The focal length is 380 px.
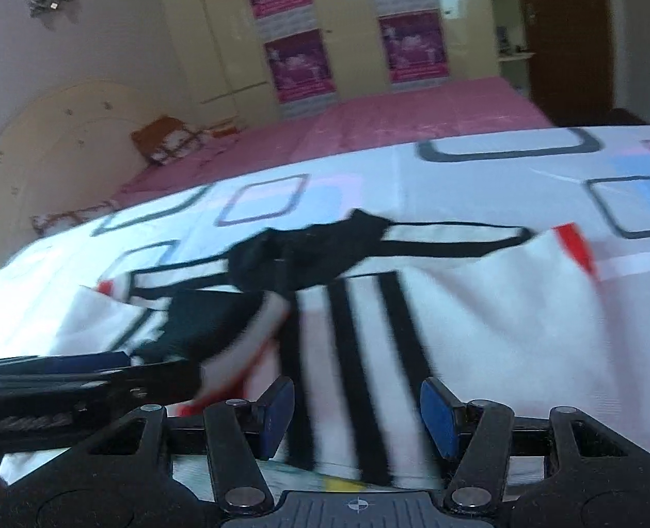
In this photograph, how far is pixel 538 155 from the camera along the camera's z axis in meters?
0.403

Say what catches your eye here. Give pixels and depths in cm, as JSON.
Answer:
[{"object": "bedsheet", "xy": [540, 179], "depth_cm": 35.6}, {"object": "sweater", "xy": [488, 329], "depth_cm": 21.2}]

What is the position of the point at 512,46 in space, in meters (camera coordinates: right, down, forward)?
(1.342, -1.662, 2.294)

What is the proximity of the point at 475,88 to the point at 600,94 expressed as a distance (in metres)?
1.872

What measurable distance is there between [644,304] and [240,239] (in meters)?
0.382

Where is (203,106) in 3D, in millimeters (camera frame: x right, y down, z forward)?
(-882, -1136, 2510)

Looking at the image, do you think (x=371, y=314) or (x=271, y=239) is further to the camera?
(x=271, y=239)

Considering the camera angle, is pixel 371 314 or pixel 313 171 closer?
pixel 371 314

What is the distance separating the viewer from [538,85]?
8.137 ft

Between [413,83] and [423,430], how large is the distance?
8.238 ft

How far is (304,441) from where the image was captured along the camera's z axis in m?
0.185

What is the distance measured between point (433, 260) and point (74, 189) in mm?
1637

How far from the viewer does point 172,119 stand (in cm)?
201.7

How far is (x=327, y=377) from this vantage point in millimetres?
216

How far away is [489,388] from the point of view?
181 millimetres

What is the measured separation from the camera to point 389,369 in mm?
212

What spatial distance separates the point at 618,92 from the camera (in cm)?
233.7

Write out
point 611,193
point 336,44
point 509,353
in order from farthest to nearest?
point 336,44 > point 611,193 > point 509,353
